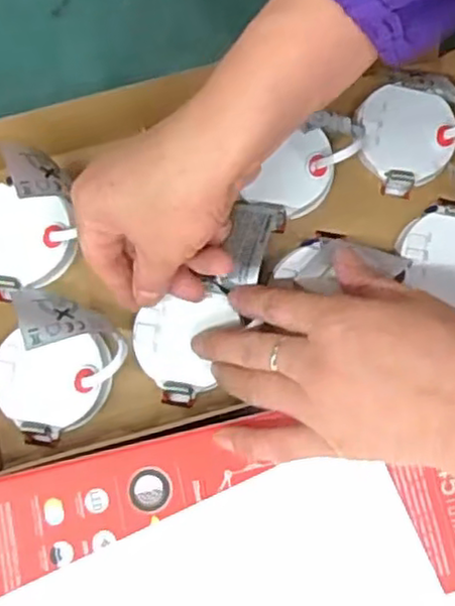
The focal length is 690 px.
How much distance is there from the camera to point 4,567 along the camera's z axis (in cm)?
34.3

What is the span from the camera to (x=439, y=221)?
0.389m

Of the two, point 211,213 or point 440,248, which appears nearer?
point 211,213

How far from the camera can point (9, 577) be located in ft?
1.122

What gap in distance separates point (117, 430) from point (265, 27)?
0.766ft

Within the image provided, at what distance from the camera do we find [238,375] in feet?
1.143

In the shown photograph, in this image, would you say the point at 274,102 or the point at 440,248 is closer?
the point at 274,102

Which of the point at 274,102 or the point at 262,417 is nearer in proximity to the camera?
the point at 274,102

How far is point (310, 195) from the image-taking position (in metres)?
0.394

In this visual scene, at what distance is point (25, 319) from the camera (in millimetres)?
365

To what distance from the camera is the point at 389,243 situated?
40.1 cm

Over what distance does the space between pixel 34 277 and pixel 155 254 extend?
104 millimetres

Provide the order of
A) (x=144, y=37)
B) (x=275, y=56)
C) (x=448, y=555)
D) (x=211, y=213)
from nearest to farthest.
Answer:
(x=275, y=56) < (x=211, y=213) < (x=448, y=555) < (x=144, y=37)

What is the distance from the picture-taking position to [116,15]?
0.440 m

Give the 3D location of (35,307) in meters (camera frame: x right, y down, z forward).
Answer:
(-0.100, 0.001, 0.371)

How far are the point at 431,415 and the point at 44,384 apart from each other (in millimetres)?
207

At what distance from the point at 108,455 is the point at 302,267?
14.1 centimetres

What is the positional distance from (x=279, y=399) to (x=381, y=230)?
134 millimetres

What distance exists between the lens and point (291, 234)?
0.405 m

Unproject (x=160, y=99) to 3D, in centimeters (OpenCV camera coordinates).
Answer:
(-3.7, -11.5, 38.3)

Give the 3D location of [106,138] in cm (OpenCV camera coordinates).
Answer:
(-7.2, -9.9, 40.9)

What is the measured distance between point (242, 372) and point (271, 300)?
3.8 centimetres

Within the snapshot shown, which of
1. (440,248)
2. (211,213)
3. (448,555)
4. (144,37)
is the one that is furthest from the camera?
(144,37)
